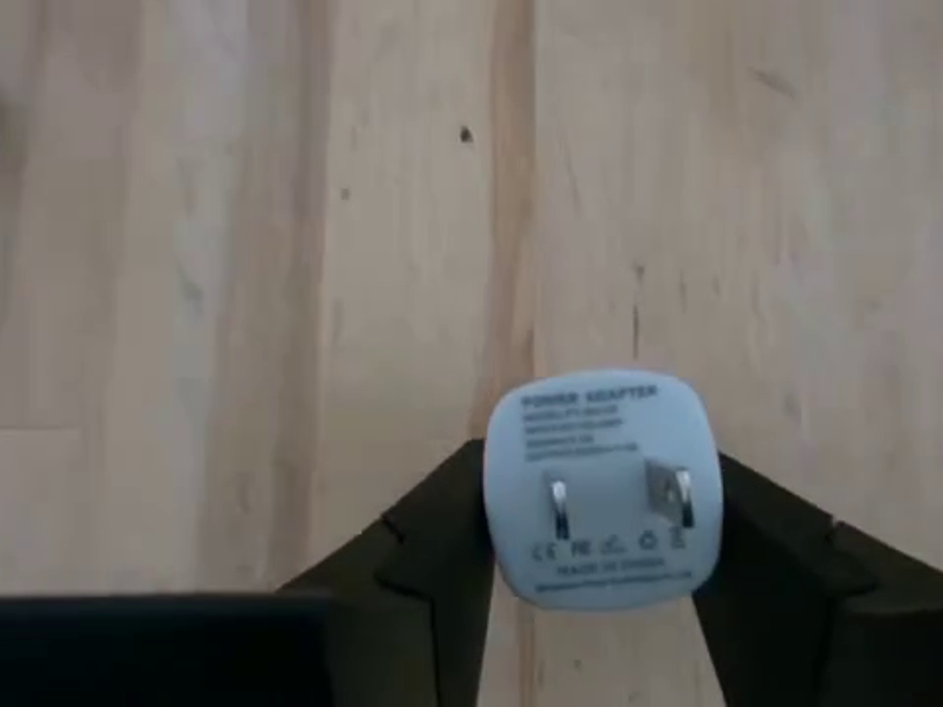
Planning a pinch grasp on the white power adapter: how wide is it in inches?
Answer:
roughly 1.2 in
